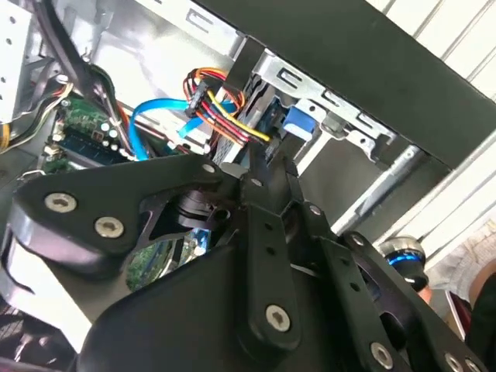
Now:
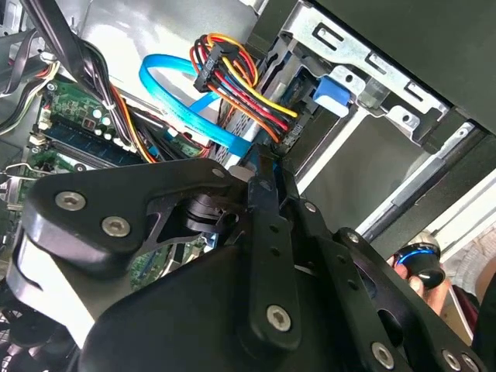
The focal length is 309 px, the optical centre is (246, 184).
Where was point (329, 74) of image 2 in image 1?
[295, 105]
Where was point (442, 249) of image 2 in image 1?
[428, 256]
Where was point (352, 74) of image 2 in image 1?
[314, 105]
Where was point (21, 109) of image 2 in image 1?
[38, 122]
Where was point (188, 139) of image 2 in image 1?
[187, 150]
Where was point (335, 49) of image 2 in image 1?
[296, 87]
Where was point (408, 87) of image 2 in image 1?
[359, 117]
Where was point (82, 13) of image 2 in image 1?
[94, 43]
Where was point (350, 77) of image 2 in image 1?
[313, 107]
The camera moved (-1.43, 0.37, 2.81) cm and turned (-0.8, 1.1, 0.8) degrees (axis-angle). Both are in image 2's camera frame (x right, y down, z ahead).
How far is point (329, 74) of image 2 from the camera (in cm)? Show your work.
Match in image 1: (295, 105)
Lens distortion: small
Corrected for the turn = (295, 105) rotated by (0.8, -1.1, -0.8) degrees = (288, 100)
Parallax in x = 288 - 329 = -41 px
Pixels from centre = 288 - 246 = 42 px
Depth = (focal length · move right - pixels from centre · move ahead) / parallax = (309 · (-1.43) - 42 · 2.81) / (-41) = (-441.87 - 118.02) / (-41) = -559.89 / (-41) = 13.7 cm
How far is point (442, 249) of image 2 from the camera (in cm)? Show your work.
Match in image 1: (428, 256)
Lens distortion: small
Corrected for the turn = (428, 256) rotated by (0.8, -1.1, -0.8) degrees = (420, 248)
Parallax in x = 420 - 442 = -22 px
Pixels from centre = 420 - 246 = 174 px
Depth = (focal length · move right - pixels from centre · move ahead) / parallax = (309 · (-1.43) - 174 · 2.81) / (-22) = (-441.87 - 488.94) / (-22) = -930.81 / (-22) = 42.3 cm
